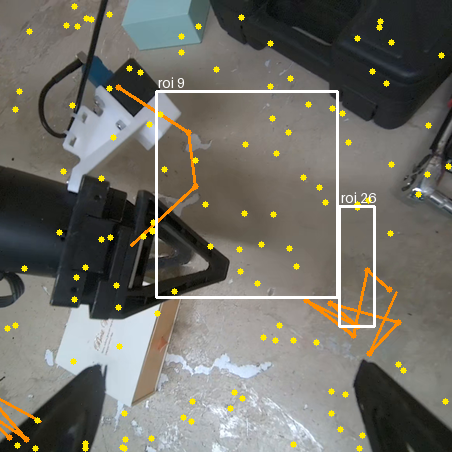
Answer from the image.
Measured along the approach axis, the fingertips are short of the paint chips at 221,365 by 9.5cm.
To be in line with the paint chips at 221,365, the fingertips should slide 0.7cm left.
